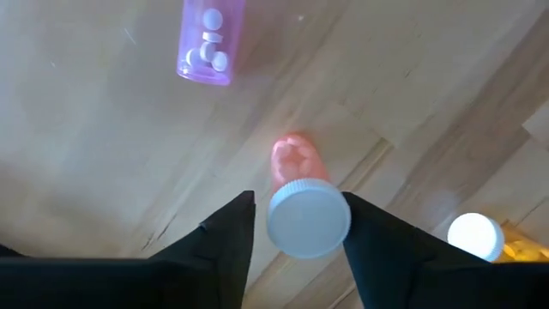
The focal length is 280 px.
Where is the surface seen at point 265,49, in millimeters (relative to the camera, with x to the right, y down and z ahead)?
(-5, -49, 127)

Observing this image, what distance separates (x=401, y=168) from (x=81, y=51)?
0.166 m

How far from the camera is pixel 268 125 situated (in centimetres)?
13.9

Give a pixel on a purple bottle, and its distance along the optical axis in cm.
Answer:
[208, 41], 11.6 cm

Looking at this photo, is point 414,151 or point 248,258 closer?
point 248,258

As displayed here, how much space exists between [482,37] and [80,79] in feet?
0.620

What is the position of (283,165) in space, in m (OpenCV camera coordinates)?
(0.003, 0.004, 0.123)

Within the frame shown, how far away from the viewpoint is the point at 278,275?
0.173 metres

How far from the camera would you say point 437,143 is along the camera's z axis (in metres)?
0.146

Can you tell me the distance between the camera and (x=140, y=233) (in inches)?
6.20

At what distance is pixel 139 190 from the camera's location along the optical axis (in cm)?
14.8

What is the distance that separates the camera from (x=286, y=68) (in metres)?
0.130

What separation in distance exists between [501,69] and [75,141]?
0.699ft

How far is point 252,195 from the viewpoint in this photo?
102 mm

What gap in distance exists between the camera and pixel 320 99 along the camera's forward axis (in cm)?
13.6

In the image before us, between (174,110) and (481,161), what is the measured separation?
0.541 feet

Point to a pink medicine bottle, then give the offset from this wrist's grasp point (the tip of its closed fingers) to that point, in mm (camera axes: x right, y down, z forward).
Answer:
[302, 202], offset (-2, -5, -26)

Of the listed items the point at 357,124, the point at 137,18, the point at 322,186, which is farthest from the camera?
the point at 357,124

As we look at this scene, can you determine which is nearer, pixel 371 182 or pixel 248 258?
pixel 248 258

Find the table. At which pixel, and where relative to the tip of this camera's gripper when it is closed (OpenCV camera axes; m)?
(95, 146), offset (-0.101, -0.024, 0.029)
